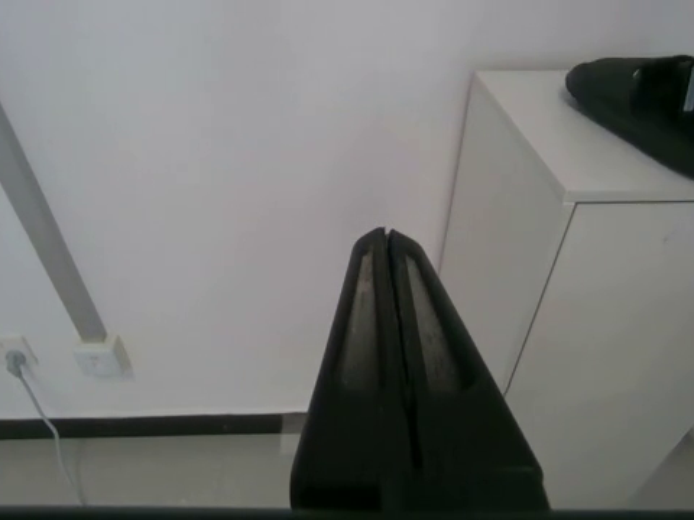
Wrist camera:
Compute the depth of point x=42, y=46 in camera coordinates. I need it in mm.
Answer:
Approximately 538 mm
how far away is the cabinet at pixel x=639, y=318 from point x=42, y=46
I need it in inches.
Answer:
Approximately 26.9 in
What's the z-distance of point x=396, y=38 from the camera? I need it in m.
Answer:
Approximately 0.546 m
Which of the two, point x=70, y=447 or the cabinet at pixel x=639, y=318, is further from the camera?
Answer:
Point x=70, y=447
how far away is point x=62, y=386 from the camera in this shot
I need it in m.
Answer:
Approximately 0.918 m
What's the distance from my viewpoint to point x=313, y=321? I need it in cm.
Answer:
Approximately 82.9 cm
